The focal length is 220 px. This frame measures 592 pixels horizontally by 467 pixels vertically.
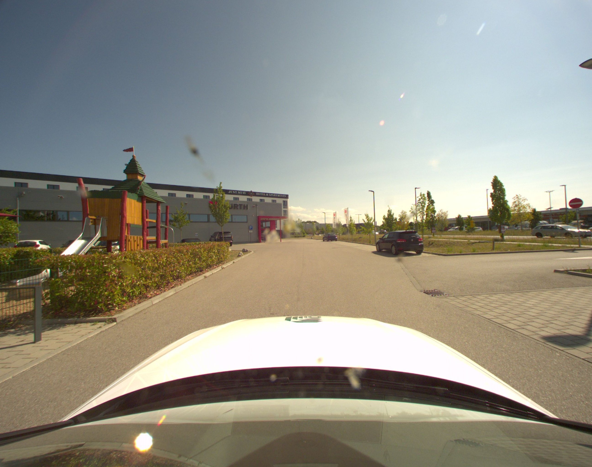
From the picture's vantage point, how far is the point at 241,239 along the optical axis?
3483cm

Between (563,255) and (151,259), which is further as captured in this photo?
(563,255)

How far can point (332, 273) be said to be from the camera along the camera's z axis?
8.08 metres

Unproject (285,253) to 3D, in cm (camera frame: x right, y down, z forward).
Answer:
(-105, 157, 1621)

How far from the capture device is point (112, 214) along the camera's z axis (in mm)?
8439

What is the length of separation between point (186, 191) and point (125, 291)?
5998cm

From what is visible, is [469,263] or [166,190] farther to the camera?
[166,190]

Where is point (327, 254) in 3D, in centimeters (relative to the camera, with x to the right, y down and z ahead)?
(185, 149, 1503)

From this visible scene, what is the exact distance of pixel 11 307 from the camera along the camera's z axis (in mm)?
4858

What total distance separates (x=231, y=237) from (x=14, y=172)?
48.4 meters

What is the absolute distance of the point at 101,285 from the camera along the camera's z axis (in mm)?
4391

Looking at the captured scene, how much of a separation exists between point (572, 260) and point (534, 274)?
4243 millimetres

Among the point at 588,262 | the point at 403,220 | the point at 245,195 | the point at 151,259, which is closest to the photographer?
the point at 151,259

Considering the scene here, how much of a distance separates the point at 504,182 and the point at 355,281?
26291 mm

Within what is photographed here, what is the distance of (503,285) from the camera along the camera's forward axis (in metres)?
5.68

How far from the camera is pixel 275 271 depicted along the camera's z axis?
881cm

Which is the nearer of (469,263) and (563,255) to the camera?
(469,263)

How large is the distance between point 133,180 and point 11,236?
4.92 meters

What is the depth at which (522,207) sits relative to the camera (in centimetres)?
4068

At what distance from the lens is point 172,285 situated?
20.4ft

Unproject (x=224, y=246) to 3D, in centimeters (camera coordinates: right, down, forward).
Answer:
(-376, 69, 1100)

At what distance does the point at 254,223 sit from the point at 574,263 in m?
33.1

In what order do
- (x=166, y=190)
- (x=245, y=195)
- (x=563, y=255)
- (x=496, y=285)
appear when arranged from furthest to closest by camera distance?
1. (x=245, y=195)
2. (x=166, y=190)
3. (x=563, y=255)
4. (x=496, y=285)
